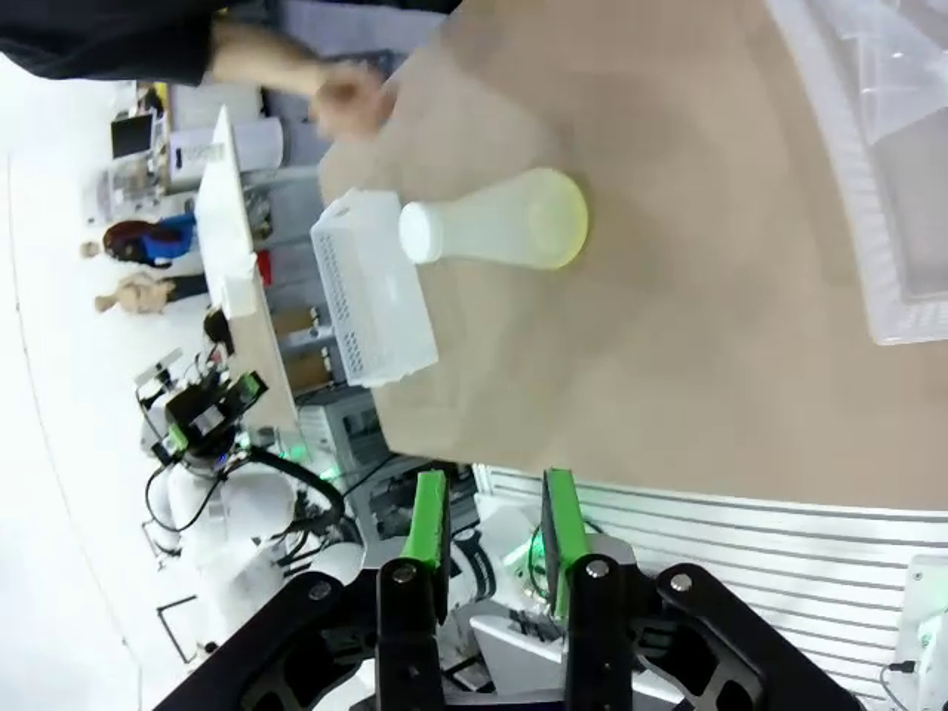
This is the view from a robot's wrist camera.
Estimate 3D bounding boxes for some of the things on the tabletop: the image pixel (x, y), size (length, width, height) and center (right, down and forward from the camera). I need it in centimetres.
- translucent plastic bottle: [536, 218]; [7.9, 6.6, 17.0]; [3.4, -11.6, 47.4] cm

